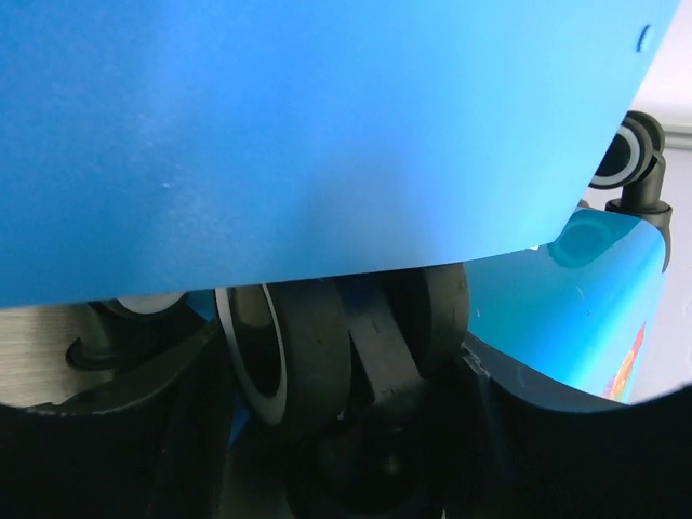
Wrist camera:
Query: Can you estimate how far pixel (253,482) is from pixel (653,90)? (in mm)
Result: roughly 704mm
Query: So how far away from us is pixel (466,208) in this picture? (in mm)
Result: roughly 92mm
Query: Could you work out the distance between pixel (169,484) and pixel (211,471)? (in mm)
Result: roughly 28mm
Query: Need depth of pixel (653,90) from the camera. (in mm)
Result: roughly 573mm
